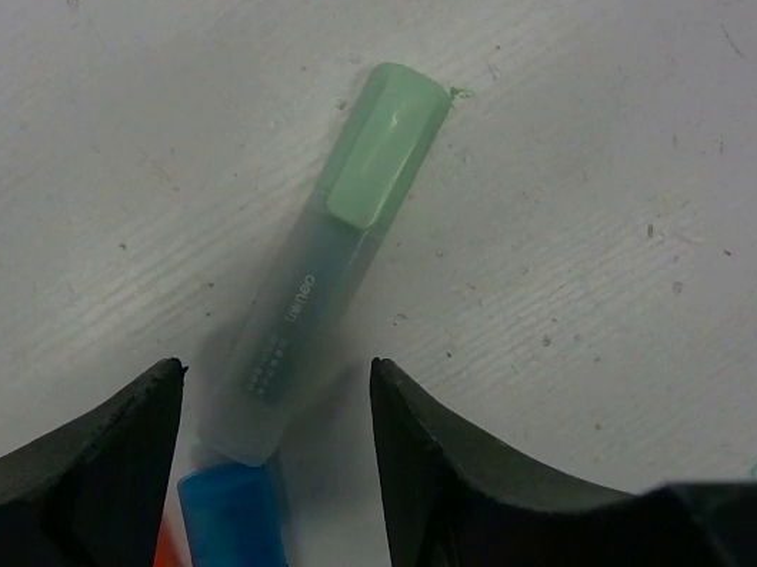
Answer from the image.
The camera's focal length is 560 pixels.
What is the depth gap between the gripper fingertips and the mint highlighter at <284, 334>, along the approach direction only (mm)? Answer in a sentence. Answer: For the fingertips to be even with the mint highlighter at <284, 334>, the arm must advance 15 mm.
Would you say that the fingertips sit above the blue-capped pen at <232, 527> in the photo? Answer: Yes.
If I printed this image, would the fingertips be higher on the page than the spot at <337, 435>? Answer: Yes.
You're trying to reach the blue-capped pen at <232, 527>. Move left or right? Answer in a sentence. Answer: The side of the gripper that the blue-capped pen at <232, 527> is on is the left.
